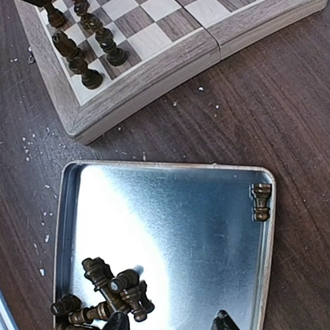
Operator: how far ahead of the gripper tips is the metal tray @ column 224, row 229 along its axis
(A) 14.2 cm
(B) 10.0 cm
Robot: (B) 10.0 cm
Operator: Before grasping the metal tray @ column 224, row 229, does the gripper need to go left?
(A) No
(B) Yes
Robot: (A) No
